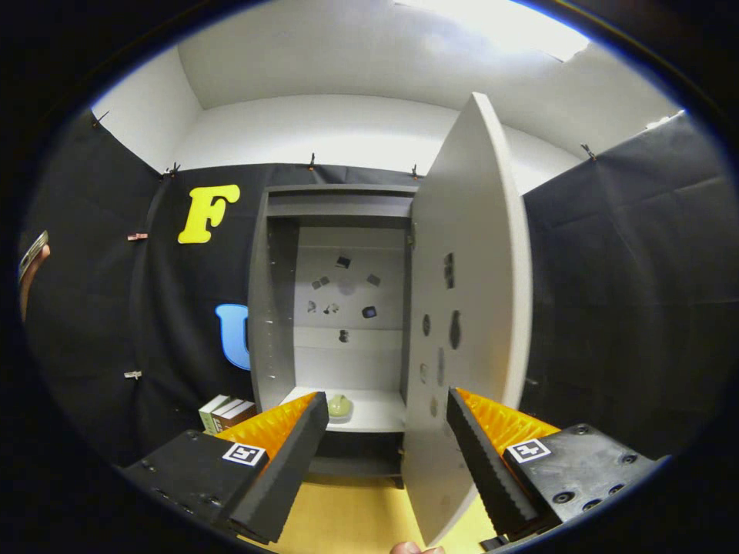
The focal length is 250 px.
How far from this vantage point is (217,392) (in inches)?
31.17

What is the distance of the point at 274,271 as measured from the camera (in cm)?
62.5

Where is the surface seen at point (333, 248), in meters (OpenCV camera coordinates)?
(-0.119, -0.106, 0.823)

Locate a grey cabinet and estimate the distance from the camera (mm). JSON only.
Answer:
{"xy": [274, 308], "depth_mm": 625}

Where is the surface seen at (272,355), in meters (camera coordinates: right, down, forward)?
(-0.252, 0.224, 0.583)

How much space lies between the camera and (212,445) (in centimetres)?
6.2

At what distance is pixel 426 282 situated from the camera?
16.66 inches

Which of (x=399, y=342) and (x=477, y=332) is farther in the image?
(x=399, y=342)

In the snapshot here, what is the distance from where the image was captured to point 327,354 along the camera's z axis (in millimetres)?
765

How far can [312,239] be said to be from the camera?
82.3cm

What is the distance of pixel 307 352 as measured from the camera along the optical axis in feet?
2.505

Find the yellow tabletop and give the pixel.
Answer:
(352, 515)

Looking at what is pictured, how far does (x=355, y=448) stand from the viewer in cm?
60.3

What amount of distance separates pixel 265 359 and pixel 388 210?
48.8cm

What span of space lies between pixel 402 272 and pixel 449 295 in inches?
19.88

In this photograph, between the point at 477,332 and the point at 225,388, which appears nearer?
the point at 477,332

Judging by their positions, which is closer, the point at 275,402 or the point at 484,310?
the point at 484,310

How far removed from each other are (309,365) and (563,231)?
1194mm

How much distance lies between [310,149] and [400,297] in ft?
3.033
